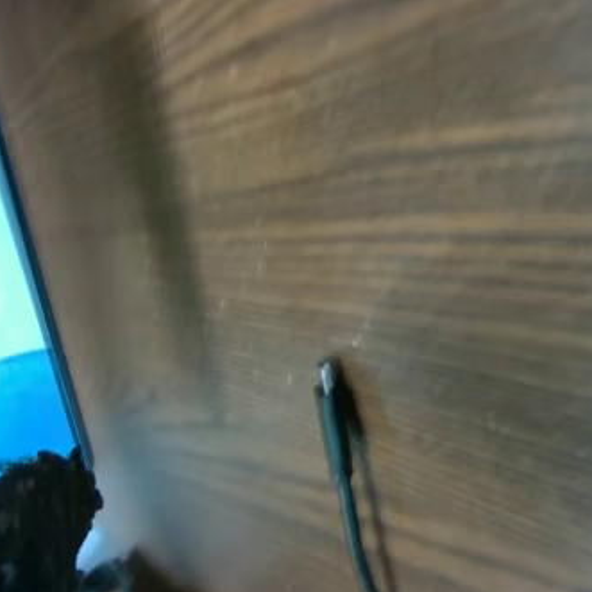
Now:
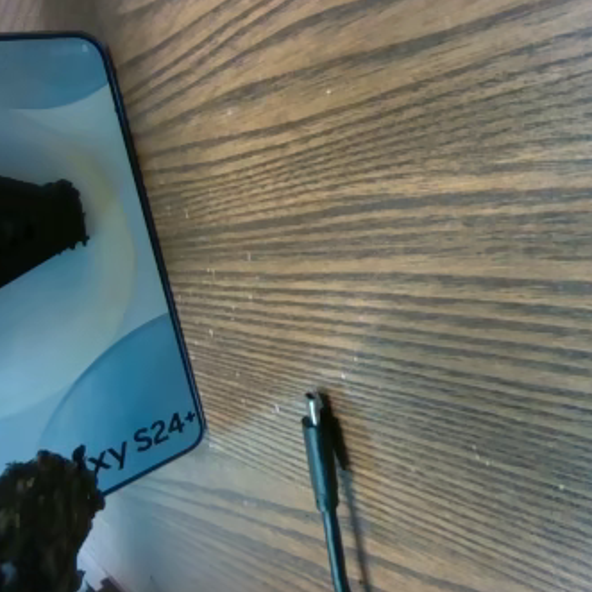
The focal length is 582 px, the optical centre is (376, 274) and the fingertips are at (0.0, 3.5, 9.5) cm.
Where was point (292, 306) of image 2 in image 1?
[302, 273]
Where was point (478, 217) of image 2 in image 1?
[492, 169]
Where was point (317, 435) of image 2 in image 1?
[330, 405]
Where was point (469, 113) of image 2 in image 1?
[481, 58]
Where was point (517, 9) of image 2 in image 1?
out of view
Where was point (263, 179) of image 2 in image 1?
[270, 141]
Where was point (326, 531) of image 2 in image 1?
[341, 502]
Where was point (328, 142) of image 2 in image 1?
[334, 97]
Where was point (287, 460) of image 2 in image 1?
[301, 431]
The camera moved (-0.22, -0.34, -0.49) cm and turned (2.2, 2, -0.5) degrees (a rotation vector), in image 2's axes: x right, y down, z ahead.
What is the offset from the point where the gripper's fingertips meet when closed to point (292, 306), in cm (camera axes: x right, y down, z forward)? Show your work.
Match in image 1: (302, 273)
Lens distortion: small
Without the rotation = (302, 273) rotated by (-2.2, -2, 0.5) degrees = (281, 295)
Parallax in x = 281 - 292 = -11 px
Pixels from centre = 281 - 376 = -95 px
Depth = (focal length · move right - pixels from centre · move ahead) / parallax = (582 · (-0.22) - (-95) · (-0.49)) / (-11) = (-128.04 - 46.55) / (-11) = -174.59 / (-11) = 15.9 cm
Right of the camera = (x - centre x) · depth / focal length = (292 - 376) · 15.9 / 582 = -2.3 cm
Down from the camera = (y - centre y) · depth / focal length = (306 - 274) · 15.9 / 582 = 0.9 cm
From the fingertips = (right, down, depth) - fingertips = (-2.3, 0.9, 15.9) - (0.0, 3.5, 9.5) = (-2.3, -2.6, 6.4) cm
Between the fingers? no
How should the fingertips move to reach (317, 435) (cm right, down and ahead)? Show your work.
Match in image 1: (330, 405)
Lens distortion: small
Without the rotation = (330, 405) rotated by (-2.2, -2, 0.5) degrees = (308, 429)
Parallax in x = 308 - 317 = -9 px, too small to triangulate
Estimated depth ≈ 16.2 cm
Right of the camera = (x - centre x) · depth / focal length = (317 - 376) · 16.2 / 582 = -1.6 cm
Down from the camera = (y - centre y) · depth / focal length = (435 - 274) · 16.2 / 582 = 4.5 cm
From the fingertips = (right, down, depth) - fingertips = (-1.6, 4.5, 16.2) - (0.0, 3.5, 9.5) = (-1.6, 1.0, 6.7) cm
Between the fingers? no
